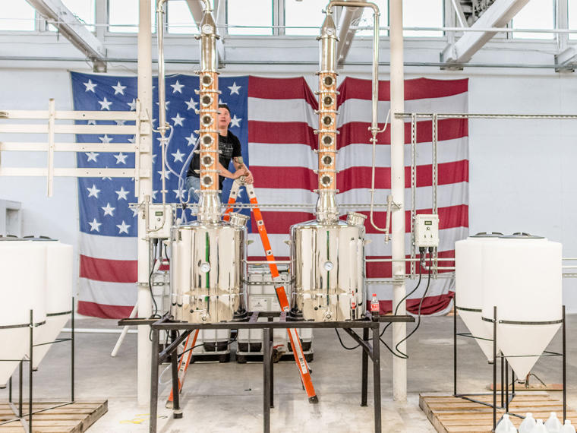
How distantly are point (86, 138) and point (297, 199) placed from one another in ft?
9.55

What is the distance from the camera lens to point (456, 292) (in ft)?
11.0

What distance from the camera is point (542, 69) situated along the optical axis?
7.62m

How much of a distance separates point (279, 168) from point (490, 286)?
165 inches

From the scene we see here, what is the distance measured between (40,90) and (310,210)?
427 centimetres

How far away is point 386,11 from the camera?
7.75m

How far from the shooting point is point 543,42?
7.67 metres

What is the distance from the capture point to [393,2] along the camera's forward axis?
3.85 metres

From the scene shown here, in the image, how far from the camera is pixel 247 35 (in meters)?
7.48

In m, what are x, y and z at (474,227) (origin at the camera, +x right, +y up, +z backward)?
(2.78, -0.16, -7.52)

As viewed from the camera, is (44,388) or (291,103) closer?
(44,388)

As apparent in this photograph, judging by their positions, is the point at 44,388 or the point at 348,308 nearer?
the point at 348,308

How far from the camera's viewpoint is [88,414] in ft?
10.6

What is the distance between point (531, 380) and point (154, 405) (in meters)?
3.05

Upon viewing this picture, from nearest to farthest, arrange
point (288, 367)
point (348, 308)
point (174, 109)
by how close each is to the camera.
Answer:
point (348, 308)
point (288, 367)
point (174, 109)

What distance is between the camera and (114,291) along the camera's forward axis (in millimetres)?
6816

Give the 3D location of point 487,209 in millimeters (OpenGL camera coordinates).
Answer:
(2977, 108, -7531)

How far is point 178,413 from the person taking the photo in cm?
342

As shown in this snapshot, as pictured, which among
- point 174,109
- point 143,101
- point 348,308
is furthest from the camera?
point 174,109

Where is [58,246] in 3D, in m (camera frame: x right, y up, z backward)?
(-1.52, -0.20, -3.33)

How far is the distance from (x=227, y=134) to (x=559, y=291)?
4.17 metres

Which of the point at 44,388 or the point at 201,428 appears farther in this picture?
the point at 44,388

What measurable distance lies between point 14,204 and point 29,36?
2.48 metres
